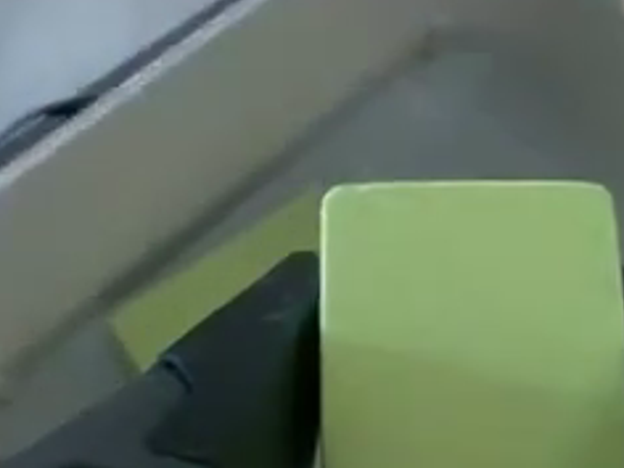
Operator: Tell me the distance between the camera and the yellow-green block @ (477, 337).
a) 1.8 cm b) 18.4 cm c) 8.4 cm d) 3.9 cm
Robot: c) 8.4 cm
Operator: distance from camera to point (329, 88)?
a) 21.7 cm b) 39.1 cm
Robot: a) 21.7 cm
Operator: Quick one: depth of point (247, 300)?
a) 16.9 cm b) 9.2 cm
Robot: b) 9.2 cm
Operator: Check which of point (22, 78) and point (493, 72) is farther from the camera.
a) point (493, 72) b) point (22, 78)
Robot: b) point (22, 78)
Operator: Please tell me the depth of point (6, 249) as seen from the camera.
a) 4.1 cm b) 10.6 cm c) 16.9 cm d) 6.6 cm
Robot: c) 16.9 cm
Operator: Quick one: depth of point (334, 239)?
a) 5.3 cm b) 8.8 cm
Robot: b) 8.8 cm
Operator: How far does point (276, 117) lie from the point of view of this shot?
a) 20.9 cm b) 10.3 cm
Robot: a) 20.9 cm
